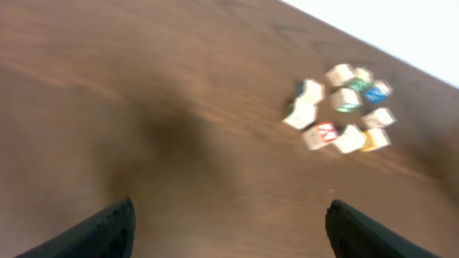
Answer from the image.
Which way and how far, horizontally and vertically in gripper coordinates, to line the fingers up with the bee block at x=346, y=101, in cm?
Right by 19.6 centimetres, then down by 5.8 centimetres
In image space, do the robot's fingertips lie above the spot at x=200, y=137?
No
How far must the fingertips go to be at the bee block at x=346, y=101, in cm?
Approx. 36.6 centimetres
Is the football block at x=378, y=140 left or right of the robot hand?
Right
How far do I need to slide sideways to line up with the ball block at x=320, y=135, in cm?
Right by 12.9 centimetres
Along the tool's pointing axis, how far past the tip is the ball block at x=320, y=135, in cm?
Approx. 22.4 centimetres
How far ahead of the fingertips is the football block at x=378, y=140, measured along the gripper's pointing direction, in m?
Approx. 0.264 metres
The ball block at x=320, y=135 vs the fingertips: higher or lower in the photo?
Higher
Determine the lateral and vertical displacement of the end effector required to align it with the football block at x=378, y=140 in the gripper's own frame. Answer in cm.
Right by 24.3 centimetres, then down by 11.2 centimetres
